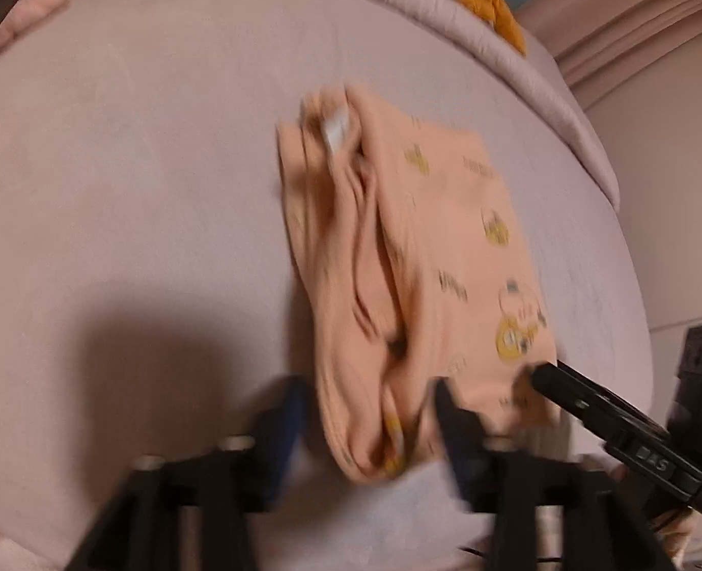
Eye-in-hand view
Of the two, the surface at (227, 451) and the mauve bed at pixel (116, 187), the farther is the mauve bed at pixel (116, 187).
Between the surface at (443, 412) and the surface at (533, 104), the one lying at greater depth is the surface at (533, 104).
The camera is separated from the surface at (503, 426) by 15.6 centimeters.
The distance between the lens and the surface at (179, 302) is 11.8 centimeters.
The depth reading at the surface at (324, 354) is 11.7 centimeters.
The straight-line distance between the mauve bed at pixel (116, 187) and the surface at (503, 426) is 24.9 centimeters.
